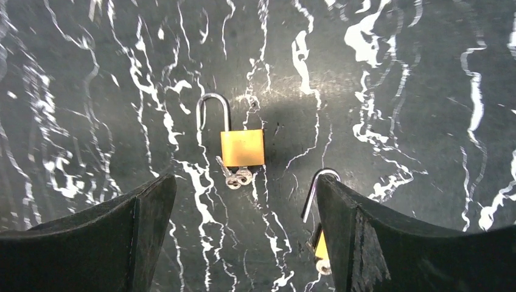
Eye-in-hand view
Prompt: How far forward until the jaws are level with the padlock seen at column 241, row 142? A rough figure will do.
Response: 7 centimetres

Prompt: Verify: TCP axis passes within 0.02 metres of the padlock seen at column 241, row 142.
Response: no

